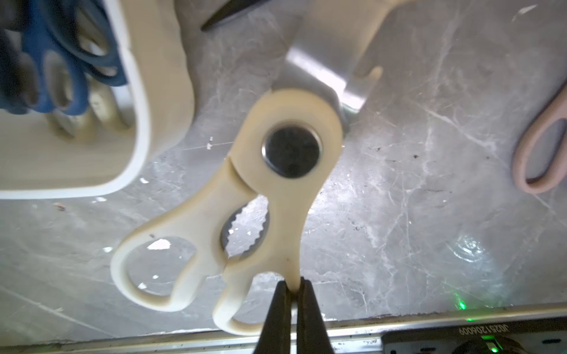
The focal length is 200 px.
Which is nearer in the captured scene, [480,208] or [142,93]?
[142,93]

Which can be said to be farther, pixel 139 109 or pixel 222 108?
pixel 222 108

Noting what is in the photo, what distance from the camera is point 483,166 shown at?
15.0 cm

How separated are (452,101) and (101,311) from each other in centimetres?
43.0

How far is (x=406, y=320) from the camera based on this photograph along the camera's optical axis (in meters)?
0.215

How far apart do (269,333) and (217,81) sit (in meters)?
0.147

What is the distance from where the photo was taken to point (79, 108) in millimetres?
128

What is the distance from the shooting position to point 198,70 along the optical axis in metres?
0.145

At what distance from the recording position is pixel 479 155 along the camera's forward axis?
0.148m

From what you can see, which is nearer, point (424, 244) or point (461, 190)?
point (461, 190)

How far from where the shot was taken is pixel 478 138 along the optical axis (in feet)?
0.472

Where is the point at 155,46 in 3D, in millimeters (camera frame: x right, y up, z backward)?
(-65, 60, -98)

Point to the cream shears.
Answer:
(252, 138)

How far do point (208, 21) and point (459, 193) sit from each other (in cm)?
22.1

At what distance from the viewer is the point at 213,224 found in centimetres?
7.6

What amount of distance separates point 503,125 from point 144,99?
221 mm

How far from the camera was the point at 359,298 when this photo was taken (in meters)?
0.210

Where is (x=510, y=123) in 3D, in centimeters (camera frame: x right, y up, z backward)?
(15.6, 3.5, -13.9)
